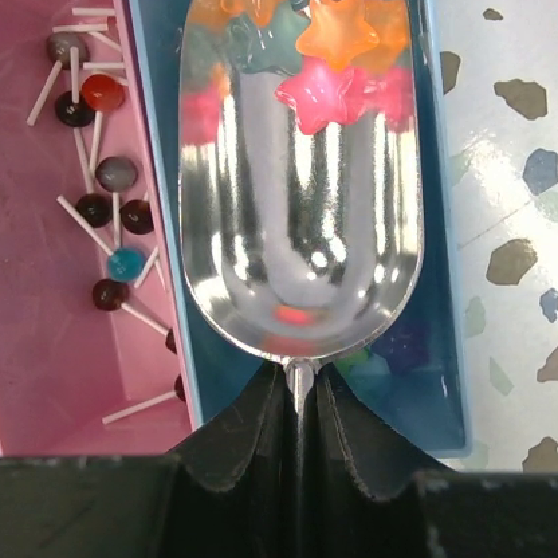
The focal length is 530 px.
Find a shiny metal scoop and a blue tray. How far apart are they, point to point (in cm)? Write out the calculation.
Shiny metal scoop: pixel (301, 226), depth ≈ 13.4 cm
Blue tray: pixel (420, 400), depth ≈ 17.7 cm
Gap across the image ≈ 6.5 cm
Depth gap = 17.7 - 13.4 = 4.3 cm
Straight-line distance = √(gap across the image² + depth gap²) = √(6.5² + 4.3²) = 7.8 cm
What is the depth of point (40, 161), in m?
0.20
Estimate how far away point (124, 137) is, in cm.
21.0
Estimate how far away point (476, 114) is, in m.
0.18
